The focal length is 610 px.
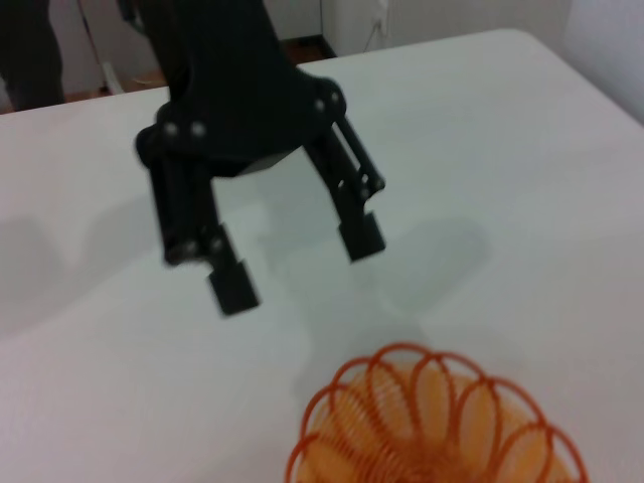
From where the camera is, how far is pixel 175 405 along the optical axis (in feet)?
1.236

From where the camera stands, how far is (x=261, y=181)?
536 mm

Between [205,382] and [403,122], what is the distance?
0.334 meters

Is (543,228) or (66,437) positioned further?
(543,228)

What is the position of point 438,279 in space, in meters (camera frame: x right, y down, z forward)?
(0.081, 0.026, 0.452)

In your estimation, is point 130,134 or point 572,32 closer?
point 130,134

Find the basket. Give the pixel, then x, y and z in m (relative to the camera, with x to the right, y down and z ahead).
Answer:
[433, 432], at (0.055, 0.100, 0.323)

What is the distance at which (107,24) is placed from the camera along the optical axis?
1.854 metres

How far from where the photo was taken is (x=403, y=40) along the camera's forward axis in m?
1.280

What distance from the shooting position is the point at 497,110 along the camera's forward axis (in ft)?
2.018

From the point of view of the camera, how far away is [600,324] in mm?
423

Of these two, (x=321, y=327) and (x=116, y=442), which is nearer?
(x=116, y=442)

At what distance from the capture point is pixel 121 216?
1.652 ft

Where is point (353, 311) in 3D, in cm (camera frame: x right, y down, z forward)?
(1.8, 4.8, 43.0)

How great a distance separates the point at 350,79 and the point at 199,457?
0.440 m

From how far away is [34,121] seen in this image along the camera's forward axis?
23.90 inches

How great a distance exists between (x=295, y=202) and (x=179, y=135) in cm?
30.4

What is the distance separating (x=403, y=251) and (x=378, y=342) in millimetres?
91
